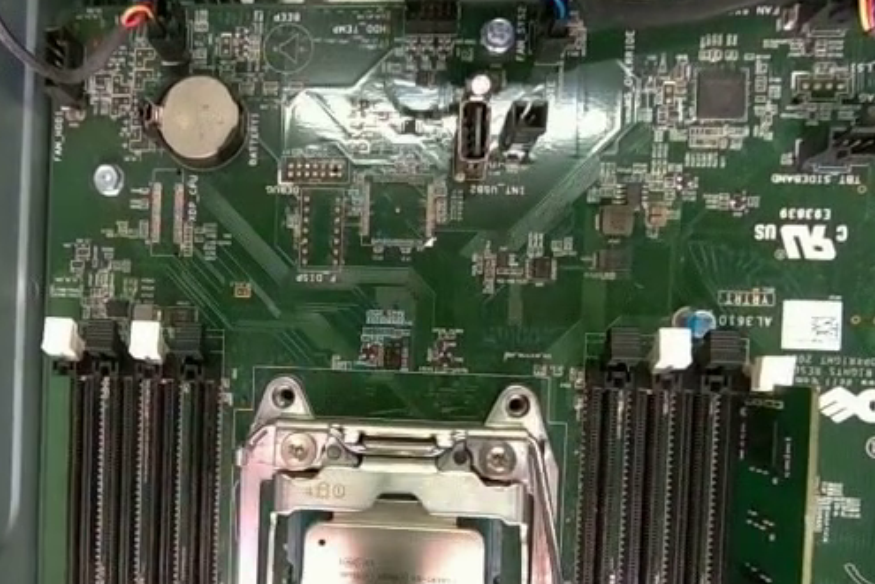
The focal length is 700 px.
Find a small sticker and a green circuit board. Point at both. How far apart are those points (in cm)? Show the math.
Small sticker: at (810, 322), depth ≈ 16.0 cm
Green circuit board: at (340, 261), depth ≈ 17.0 cm
Gap in the image plane ≈ 11.0 cm
Depth gap = 17.0 − 16.0 = 1.0 cm
Straight-line distance = √(gap in the image plane² + depth gap²) = √(11.0² + 1.0²) = 11.0 cm
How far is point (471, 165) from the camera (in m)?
0.161
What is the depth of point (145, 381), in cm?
17.0
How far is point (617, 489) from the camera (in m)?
0.162
